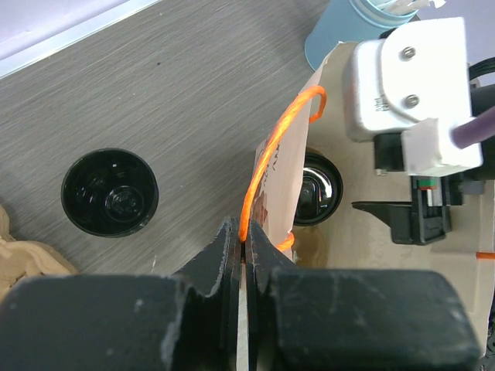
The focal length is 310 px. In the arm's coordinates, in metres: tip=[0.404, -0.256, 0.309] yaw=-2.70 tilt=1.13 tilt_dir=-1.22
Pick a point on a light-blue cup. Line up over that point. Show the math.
Light-blue cup: at (348, 19)
Spot straight below the gripper: (202, 250)
Offset right in the picture ≈ 0.179 m
Offset up in the picture ≈ 0.306 m
Picture right, in the arm's axes = (cos(yaw), sin(yaw)) = (cos(-2.70), sin(-2.70)) = (-0.904, -0.427)
Picture up, in the arm's axes = (-sin(yaw), cos(yaw)) = (0.427, -0.904)
Move = offset right · picture right + offset up · picture up = 0.179 · (-0.904, -0.427) + 0.306 · (0.427, -0.904) = (-0.031, -0.353) m
New position = tip + move = (0.404, -0.256) + (-0.031, -0.353) = (0.373, -0.609) m
Distance to move = √((-0.031)² + (-0.353)²) = 0.354 m
Lined up before moving (within 0.02 m)? 0.354 ≥ 0.02, so no
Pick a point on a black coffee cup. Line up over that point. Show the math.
Black coffee cup: at (109, 187)
Spot straight below the gripper: (202, 250)
Offset right in the picture ≈ -0.119 m
Offset up in the picture ≈ 0.072 m
Picture right, in the arm's axes = (cos(yaw), sin(yaw)) = (cos(-2.70), sin(-2.70)) = (-0.904, -0.427)
Picture up, in the arm's axes = (-sin(yaw), cos(yaw)) = (0.427, -0.904)
Move = offset right · picture right + offset up · picture up = -0.119 · (-0.904, -0.427) + 0.072 · (0.427, -0.904) = (0.138, -0.014) m
New position = tip + move = (0.404, -0.256) + (0.138, -0.014) = (0.542, -0.270) m
Distance to move = √(0.138² + (-0.014)²) = 0.139 m
Lined up before moving (within 0.02 m)? 0.139 ≥ 0.02, so no
